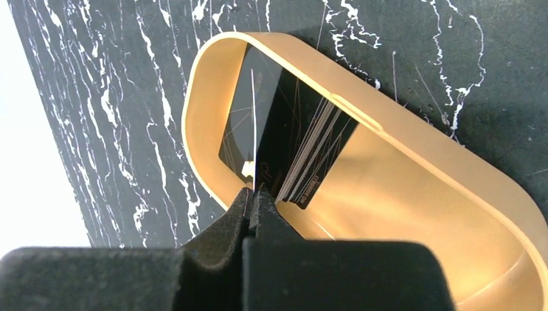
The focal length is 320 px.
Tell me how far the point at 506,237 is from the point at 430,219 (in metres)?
0.031

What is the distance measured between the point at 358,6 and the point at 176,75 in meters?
0.165

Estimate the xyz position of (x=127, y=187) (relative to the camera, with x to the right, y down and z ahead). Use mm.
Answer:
(-186, 40, 401)

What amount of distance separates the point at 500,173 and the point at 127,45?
0.308 meters

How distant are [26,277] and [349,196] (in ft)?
0.549

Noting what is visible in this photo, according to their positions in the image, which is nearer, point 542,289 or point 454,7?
point 542,289

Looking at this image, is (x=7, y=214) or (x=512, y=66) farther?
(x=7, y=214)

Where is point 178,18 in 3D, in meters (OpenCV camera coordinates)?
(-0.073, -0.104, 0.243)

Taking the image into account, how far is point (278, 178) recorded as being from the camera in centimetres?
19.5

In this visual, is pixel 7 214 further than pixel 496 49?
Yes

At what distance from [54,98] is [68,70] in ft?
0.322

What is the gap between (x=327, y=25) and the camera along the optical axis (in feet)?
0.547

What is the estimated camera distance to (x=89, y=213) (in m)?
0.543

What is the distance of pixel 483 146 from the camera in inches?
5.40

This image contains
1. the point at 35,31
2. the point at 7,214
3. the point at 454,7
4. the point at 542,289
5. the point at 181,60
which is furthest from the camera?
the point at 7,214

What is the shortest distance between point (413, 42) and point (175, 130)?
0.701 feet

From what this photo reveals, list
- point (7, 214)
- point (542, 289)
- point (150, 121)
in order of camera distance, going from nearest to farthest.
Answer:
point (542, 289) → point (150, 121) → point (7, 214)

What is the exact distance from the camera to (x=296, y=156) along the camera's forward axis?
0.183m

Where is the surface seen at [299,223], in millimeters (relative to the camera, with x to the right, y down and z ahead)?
(16, 43, 203)

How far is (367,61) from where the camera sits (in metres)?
0.159

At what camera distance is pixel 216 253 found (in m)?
0.074

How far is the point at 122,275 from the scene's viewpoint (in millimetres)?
31

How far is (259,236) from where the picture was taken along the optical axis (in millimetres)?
85
